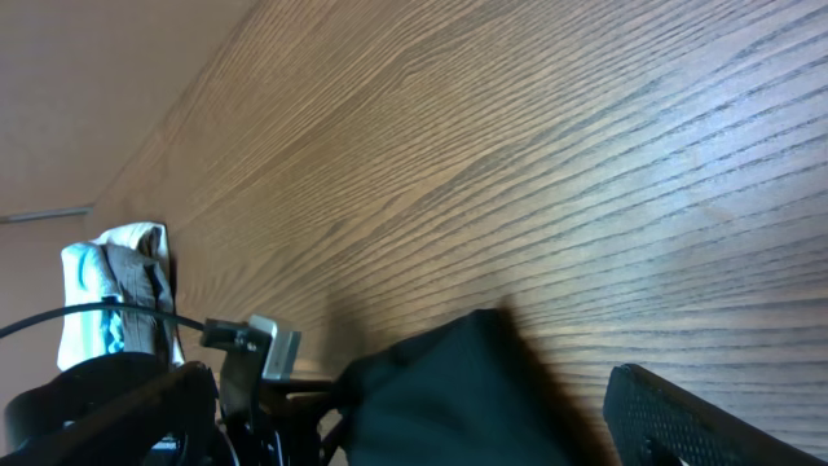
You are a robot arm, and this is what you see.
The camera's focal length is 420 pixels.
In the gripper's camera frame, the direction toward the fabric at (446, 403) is down.
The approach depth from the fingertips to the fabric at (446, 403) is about 14 centimeters.
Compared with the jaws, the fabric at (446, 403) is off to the right.
